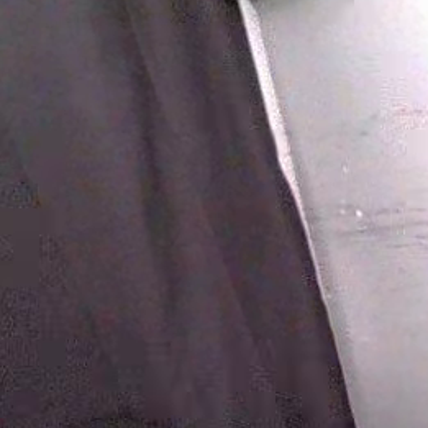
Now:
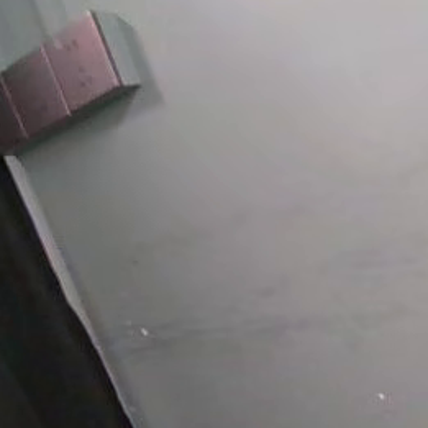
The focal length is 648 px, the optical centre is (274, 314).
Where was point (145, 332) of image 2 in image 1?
[359, 214]
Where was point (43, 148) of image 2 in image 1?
out of view
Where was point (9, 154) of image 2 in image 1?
out of view
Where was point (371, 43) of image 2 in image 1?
out of view
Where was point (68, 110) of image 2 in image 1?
out of view
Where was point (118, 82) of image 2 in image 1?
out of view
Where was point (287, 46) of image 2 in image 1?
out of view
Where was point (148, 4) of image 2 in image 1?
out of view
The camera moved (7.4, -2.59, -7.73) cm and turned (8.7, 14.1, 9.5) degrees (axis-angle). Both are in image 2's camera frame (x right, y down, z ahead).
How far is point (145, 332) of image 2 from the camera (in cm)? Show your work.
Same point in image 1: (359, 214)
Lens distortion: small
Without the rotation = (359, 214) rotated by (-8.7, -14.1, -9.5) degrees = (190, 314)
Disparity in x = 190 - 145 = 45 px
Pixels from centre = 190 - 274 = -84 px
Depth = (focal length * move right - pixels from centre * move ahead) / disparity = (648 * 7.4 - (-84) * (-7.73)) / 45 = (4795.2 - 649.32) / 45 = 4145.88 / 45 = 92.1 cm
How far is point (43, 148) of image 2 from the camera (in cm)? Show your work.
Same point in image 1: out of view, so can't triangulate
Estimated depth ~ 87.4 cm
